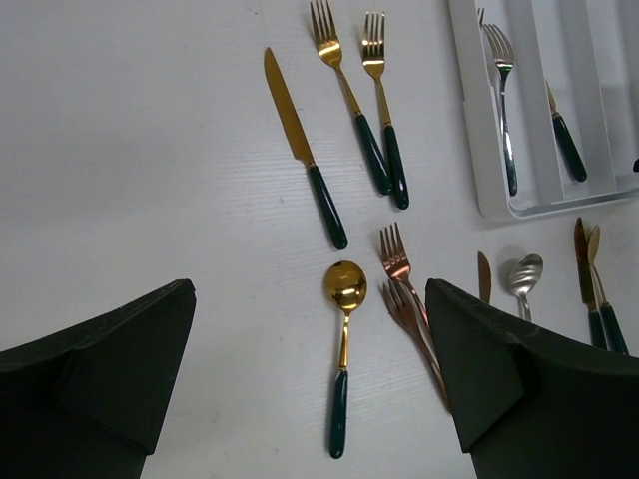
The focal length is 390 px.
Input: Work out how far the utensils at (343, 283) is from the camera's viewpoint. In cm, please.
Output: 36.7 cm
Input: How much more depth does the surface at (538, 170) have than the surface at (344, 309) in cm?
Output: 7.8 cm
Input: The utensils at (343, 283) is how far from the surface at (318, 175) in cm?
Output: 10.4 cm
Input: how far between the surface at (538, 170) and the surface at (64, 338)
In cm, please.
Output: 48.0 cm
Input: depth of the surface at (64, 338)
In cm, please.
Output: 9.0 cm
